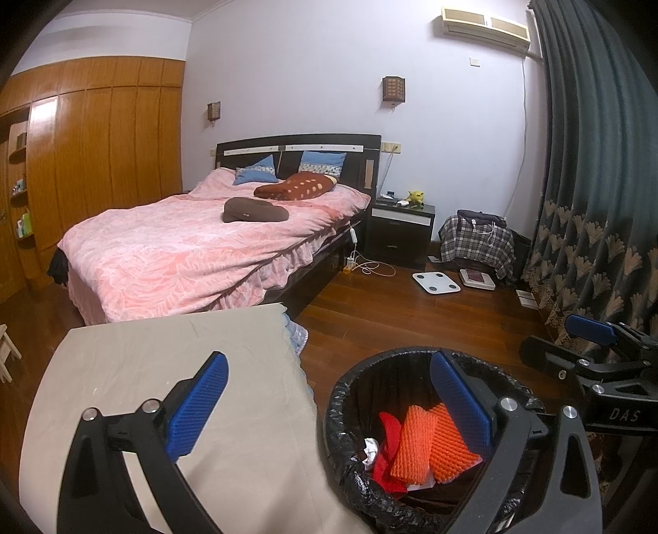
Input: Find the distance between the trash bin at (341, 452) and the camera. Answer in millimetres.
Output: 224 millimetres
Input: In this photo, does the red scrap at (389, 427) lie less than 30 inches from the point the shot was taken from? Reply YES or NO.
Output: YES
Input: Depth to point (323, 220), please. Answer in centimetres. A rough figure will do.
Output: 136 centimetres
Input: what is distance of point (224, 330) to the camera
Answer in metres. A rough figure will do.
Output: 0.45 metres
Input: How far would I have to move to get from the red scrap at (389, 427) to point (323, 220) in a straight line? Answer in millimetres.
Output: 1164 millimetres
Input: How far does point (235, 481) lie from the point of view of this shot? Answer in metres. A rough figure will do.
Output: 0.20 metres
